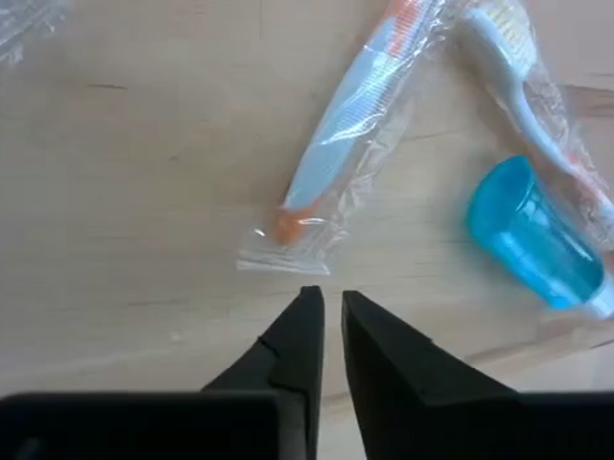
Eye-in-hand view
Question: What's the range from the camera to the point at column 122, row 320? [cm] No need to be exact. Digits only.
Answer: 11

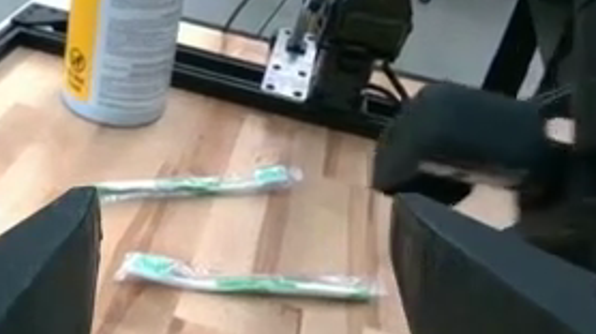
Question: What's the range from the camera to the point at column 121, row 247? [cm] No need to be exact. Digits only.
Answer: 52

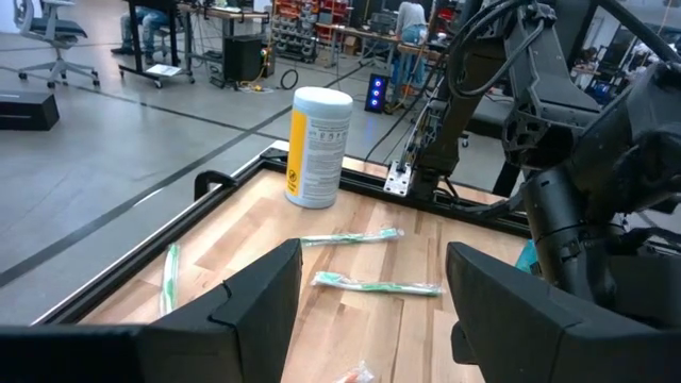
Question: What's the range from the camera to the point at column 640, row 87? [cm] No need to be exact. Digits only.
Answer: 19

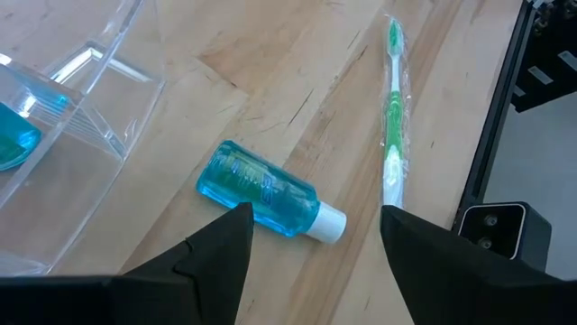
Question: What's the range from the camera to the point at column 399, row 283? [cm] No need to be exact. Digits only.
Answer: 9

